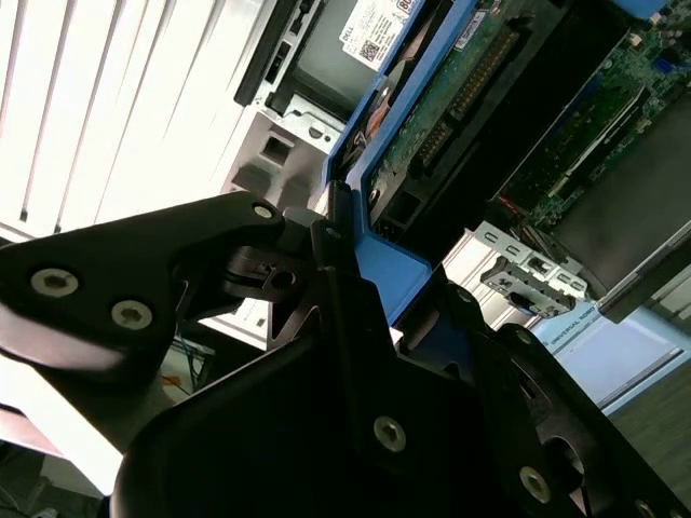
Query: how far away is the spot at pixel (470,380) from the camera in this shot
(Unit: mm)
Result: Maybe 93 millimetres.
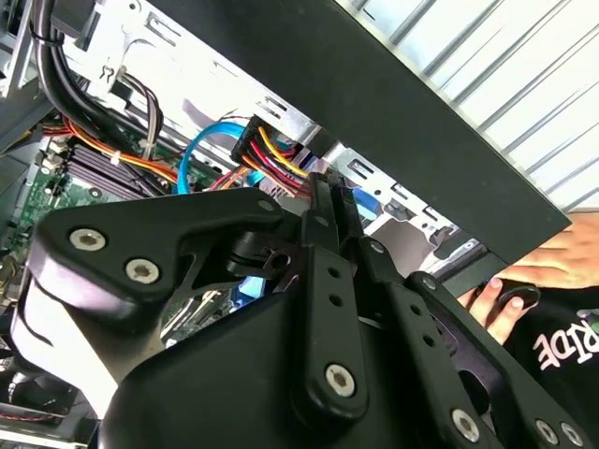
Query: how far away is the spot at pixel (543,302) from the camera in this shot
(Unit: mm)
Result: Maybe 613 millimetres.
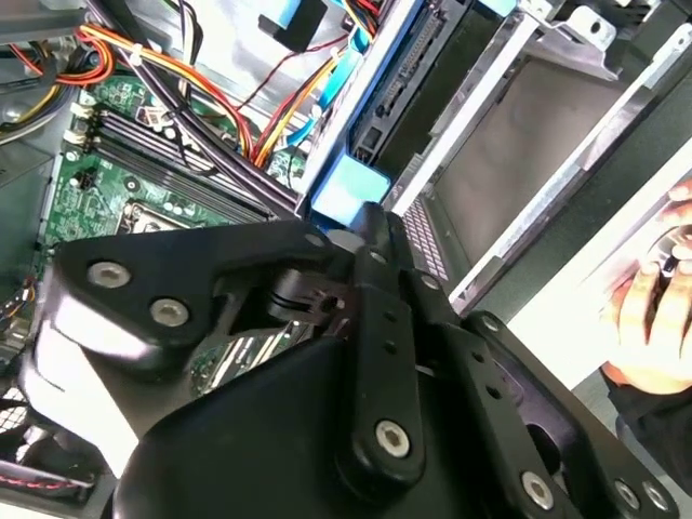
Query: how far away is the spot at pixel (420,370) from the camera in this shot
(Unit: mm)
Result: Maybe 96 millimetres.
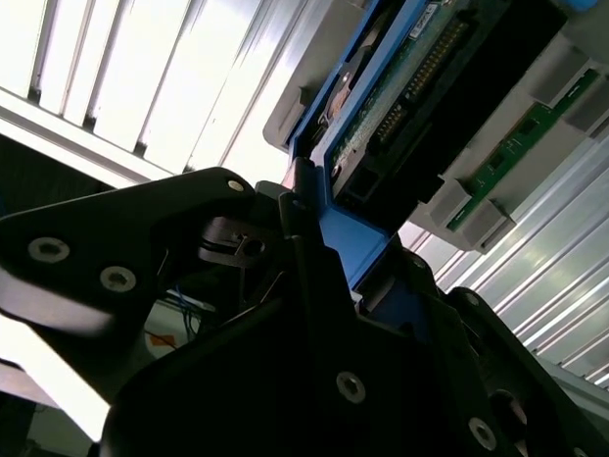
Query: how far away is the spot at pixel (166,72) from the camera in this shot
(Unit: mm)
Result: Maybe 268 millimetres.
